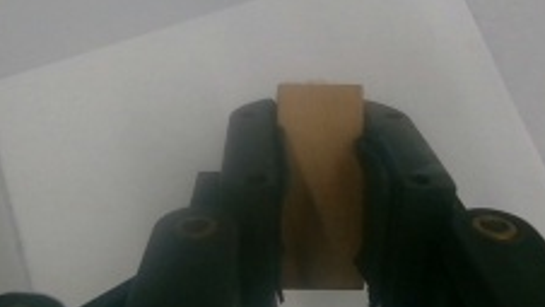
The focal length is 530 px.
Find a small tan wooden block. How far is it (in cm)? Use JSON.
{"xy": [319, 109], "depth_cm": 9.3}
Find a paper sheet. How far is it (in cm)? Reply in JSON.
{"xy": [107, 122], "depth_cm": 14.9}
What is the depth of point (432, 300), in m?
0.078
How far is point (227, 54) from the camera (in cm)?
15.7
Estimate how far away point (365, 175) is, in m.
0.089
